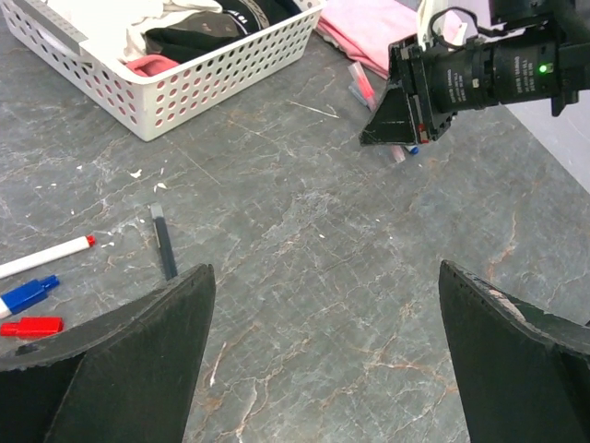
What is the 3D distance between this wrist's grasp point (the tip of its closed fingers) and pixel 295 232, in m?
0.245

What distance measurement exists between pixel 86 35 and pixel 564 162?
0.671m

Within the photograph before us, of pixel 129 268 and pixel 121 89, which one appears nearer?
pixel 129 268

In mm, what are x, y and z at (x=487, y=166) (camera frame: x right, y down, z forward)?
(274, -78, 543)

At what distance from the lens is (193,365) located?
0.126 meters

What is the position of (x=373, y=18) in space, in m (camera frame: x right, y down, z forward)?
(0.125, -0.318, 0.614)

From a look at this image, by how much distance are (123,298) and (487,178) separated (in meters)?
0.465

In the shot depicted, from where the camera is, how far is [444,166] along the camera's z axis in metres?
0.515

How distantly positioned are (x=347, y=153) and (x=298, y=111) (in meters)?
0.082

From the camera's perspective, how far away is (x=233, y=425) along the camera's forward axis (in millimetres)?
288

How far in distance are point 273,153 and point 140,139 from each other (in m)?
0.133

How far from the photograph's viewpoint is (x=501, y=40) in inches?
12.59

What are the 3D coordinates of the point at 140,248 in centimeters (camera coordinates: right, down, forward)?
(-12.7, 2.3, 34.3)

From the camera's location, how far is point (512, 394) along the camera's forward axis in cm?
8.5

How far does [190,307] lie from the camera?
0.406ft

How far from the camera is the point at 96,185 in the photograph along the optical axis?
1.199ft

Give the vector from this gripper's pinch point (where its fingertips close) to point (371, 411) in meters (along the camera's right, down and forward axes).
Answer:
(0.050, 0.134, 0.167)

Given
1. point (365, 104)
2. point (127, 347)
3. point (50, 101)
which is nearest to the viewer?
point (127, 347)

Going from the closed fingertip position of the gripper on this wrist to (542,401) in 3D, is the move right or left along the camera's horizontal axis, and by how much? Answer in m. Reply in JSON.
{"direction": "right", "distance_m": 0.036}

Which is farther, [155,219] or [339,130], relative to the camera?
[339,130]

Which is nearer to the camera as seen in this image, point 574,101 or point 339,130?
point 574,101

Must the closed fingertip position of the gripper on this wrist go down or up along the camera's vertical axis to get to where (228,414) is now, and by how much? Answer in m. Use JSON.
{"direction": "down", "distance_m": 0.120}

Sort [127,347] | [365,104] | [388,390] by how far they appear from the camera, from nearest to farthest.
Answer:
[127,347] < [388,390] < [365,104]

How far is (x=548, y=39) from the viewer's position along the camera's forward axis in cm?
29.1

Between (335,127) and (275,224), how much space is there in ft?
0.570

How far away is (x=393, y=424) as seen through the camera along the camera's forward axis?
0.315 metres
